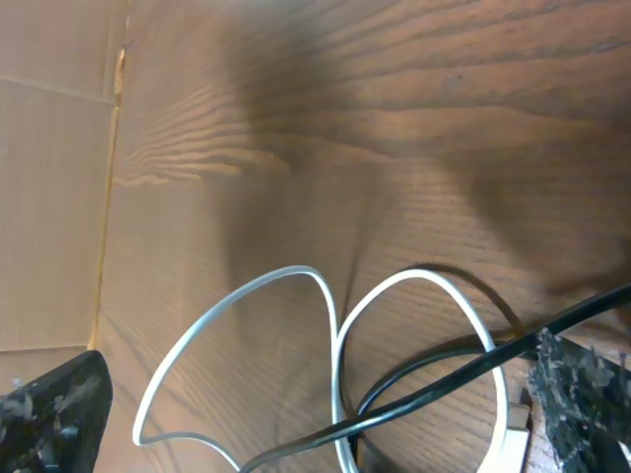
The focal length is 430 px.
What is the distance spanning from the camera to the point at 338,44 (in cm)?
21.6

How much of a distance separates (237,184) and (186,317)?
13.2 cm

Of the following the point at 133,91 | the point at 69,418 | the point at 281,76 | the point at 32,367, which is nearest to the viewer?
the point at 69,418

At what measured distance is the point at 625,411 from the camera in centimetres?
6.8

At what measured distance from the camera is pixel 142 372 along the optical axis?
0.448 m

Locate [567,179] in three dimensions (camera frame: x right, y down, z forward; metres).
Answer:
(0.073, -0.017, 0.124)

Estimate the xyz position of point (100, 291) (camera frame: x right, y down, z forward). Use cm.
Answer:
(-32.7, 8.3, 64.4)

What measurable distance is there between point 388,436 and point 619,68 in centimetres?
14.8

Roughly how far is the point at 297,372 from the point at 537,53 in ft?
0.580

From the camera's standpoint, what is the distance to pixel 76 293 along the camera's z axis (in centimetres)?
64.4

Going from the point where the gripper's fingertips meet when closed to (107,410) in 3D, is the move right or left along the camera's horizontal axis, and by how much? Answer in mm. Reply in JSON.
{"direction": "left", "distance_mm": 44}

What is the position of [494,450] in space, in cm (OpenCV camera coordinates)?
(5.7, 6.8, 13.5)

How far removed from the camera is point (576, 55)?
0.124 meters

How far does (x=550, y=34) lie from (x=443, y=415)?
131 millimetres

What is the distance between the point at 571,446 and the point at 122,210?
58.6cm

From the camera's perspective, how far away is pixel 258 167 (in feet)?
0.896

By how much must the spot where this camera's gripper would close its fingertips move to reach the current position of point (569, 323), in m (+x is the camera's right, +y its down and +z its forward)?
(0.073, -0.010, 0.025)

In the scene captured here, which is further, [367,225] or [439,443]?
[367,225]

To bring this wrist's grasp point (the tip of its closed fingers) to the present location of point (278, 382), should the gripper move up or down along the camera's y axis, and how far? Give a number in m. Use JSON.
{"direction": "down", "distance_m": 0.048}

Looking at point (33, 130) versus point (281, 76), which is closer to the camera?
point (281, 76)

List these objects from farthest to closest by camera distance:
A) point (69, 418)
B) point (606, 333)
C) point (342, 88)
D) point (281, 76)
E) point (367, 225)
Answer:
point (281, 76) → point (342, 88) → point (367, 225) → point (606, 333) → point (69, 418)

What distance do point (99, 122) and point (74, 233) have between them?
16.9 centimetres

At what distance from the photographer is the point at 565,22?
0.127 meters

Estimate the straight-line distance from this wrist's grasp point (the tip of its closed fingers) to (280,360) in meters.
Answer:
0.148

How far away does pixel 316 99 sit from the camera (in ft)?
0.749

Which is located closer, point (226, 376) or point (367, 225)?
point (367, 225)

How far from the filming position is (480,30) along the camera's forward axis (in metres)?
0.150
